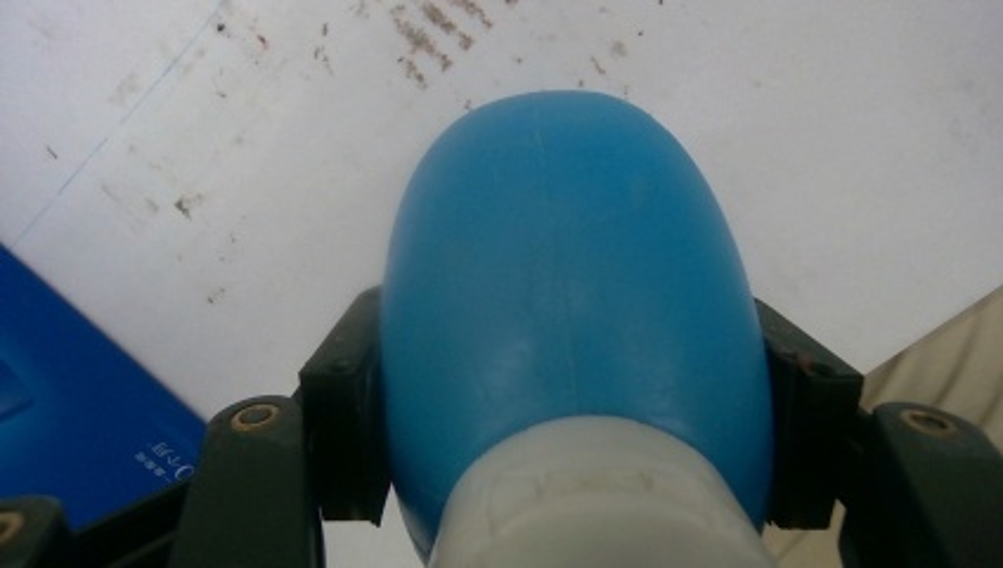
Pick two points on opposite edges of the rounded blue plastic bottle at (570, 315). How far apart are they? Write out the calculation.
True size ~ 6.4 cm
Edges: (381, 333), (751, 299)
Size in the image = sqrt((751 - 381)**2 + (333 - 299)**2) = 372 px
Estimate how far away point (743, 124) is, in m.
0.220
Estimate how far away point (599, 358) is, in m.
0.073
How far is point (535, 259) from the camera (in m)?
0.079
